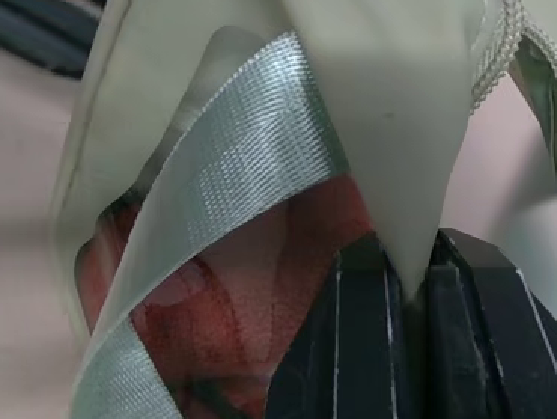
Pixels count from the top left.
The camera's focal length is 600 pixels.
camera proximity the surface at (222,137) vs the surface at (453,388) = surface at (453,388)
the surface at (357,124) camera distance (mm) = 76
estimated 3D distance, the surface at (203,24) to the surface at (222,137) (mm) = 37
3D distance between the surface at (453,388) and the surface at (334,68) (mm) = 41
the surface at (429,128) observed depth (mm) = 78
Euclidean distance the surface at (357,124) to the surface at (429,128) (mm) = 10
